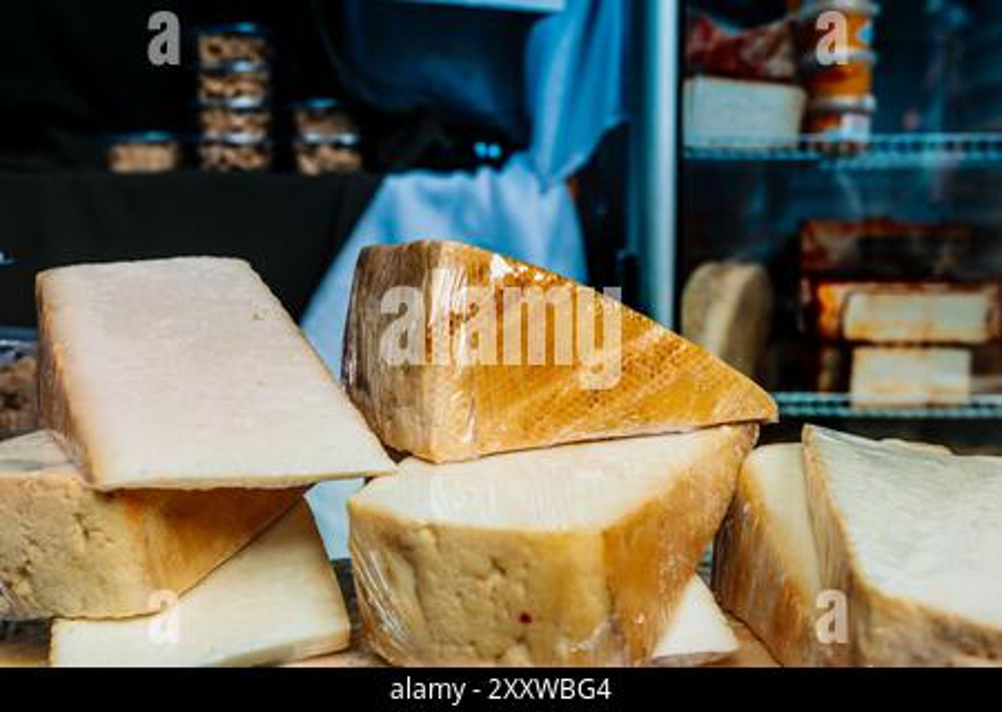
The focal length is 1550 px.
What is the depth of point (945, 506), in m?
0.667
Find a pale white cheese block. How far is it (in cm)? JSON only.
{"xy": [542, 550], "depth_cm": 61.0}
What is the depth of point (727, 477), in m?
0.717
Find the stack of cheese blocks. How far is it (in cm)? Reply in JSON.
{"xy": [535, 470], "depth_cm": 67.7}
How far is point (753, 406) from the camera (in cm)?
73.1
